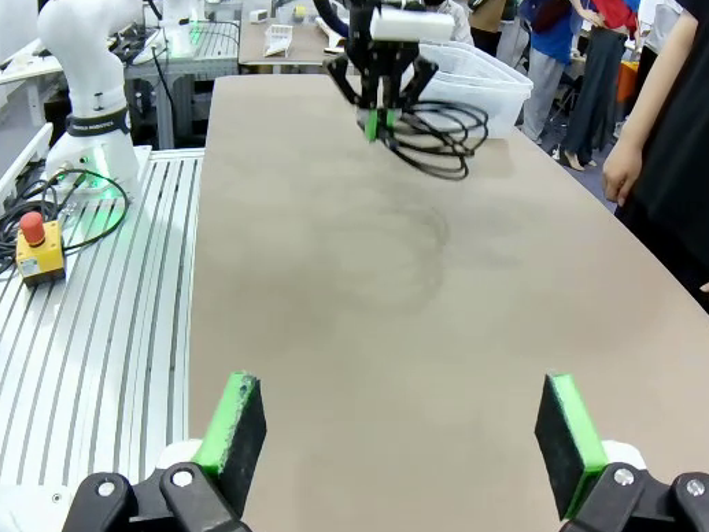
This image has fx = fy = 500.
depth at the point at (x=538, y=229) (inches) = 24.5
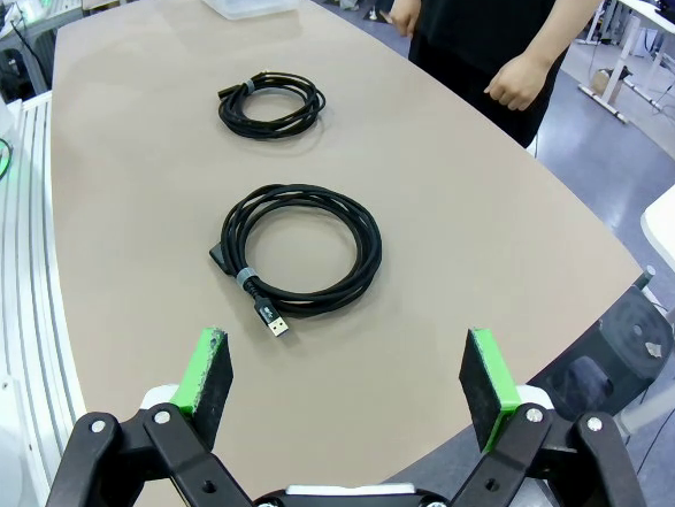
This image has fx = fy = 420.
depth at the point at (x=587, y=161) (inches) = 82.4
